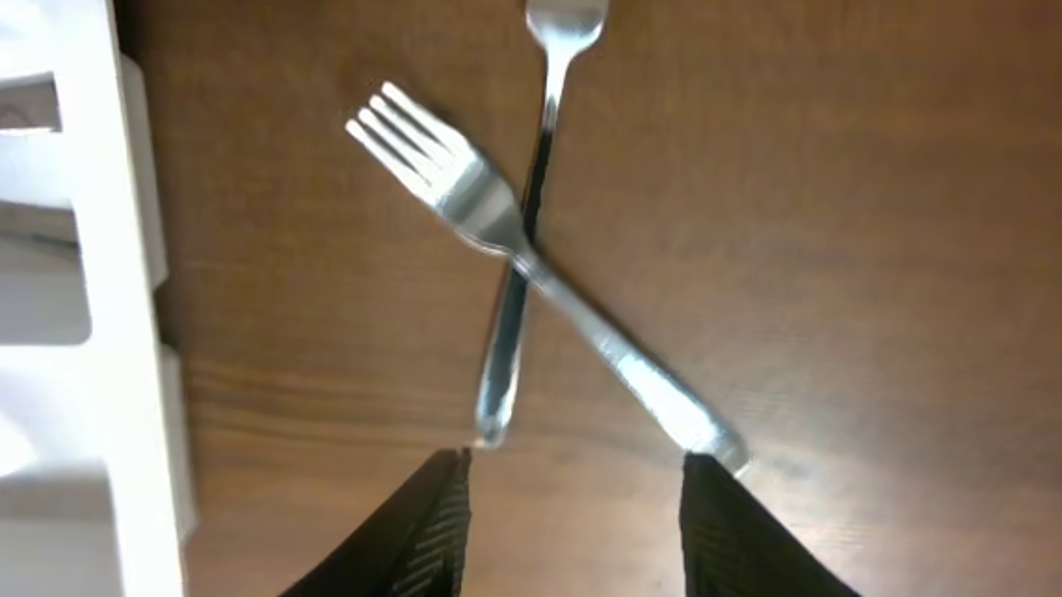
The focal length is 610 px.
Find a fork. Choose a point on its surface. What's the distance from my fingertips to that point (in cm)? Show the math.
Where the fingertips would meet: at (566, 481), depth ~ 9.5 cm
Fork: at (421, 149), depth ~ 21.3 cm
Ahead = object depth - fingertip depth = 21.3 - 9.5 = 11.8 cm
Right of the fingertips ~ -5.1 cm
Down from the fingertips ~ -7.4 cm
Straight-line distance = sqrt(ahead**2 + right**2 + down**2) = sqrt(11.8**2 + (-5.1)**2 + (-7.4)**2) = 14.8 cm
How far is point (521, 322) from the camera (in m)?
0.226
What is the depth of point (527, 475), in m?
0.240
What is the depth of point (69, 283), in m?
0.208
